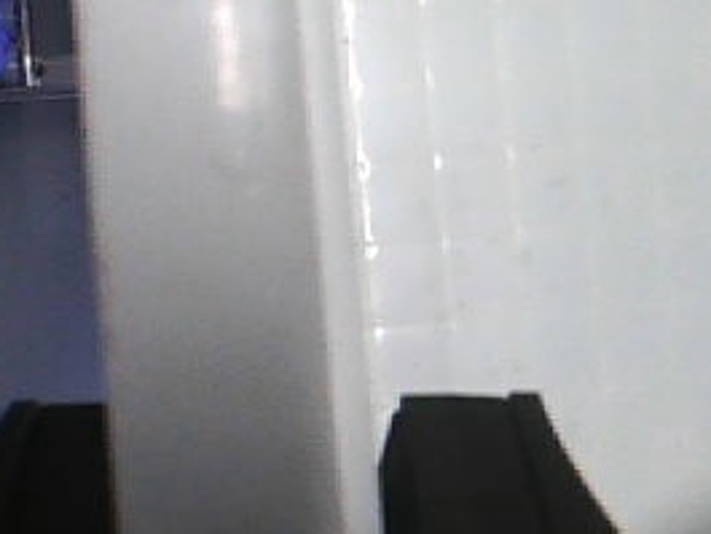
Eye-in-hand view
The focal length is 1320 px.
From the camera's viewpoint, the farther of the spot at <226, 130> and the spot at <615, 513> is the spot at <615, 513>.
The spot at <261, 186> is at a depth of 7.6 centimeters.
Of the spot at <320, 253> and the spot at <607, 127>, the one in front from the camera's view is the spot at <320, 253>.
